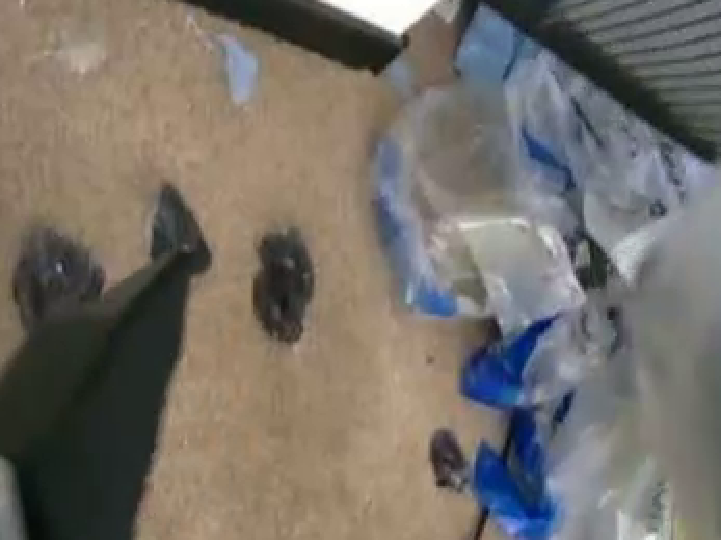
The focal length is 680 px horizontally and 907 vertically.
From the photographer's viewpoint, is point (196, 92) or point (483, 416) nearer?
point (196, 92)

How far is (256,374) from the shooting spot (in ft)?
1.845

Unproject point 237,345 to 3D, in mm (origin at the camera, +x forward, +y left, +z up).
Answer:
(557, 100, -47)

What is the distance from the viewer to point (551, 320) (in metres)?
0.746

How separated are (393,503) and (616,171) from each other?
0.385 metres

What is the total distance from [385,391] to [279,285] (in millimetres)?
139

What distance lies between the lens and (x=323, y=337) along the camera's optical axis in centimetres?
62.2

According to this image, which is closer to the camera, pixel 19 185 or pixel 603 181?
pixel 19 185

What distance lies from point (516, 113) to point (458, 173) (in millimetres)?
86

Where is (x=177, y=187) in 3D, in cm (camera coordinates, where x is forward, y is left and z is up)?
(55.5, 14.9, 5.1)

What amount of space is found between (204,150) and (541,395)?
403 millimetres

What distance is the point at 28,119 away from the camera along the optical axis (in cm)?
47.8

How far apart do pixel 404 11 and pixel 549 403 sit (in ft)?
1.166

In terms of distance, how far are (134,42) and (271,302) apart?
0.197 meters

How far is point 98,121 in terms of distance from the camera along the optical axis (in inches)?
20.39

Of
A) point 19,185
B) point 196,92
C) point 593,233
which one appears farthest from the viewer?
point 593,233

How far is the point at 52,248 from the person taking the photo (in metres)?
0.471

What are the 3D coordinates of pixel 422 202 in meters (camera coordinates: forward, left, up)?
(0.719, -0.067, 0.054)

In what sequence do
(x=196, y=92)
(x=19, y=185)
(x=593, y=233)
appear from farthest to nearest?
(x=593, y=233) > (x=196, y=92) > (x=19, y=185)

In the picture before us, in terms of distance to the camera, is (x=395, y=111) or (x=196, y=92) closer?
(x=196, y=92)

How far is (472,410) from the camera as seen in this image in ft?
2.443

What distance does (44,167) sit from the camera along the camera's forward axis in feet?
1.574

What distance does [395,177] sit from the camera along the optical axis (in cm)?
71.9
